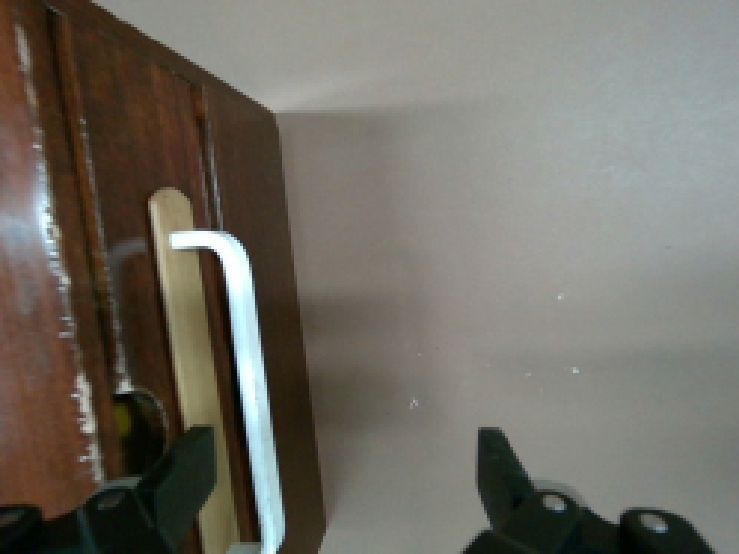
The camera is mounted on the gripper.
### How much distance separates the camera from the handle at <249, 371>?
Roughly 8 in

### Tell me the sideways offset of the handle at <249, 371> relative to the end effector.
2 in left

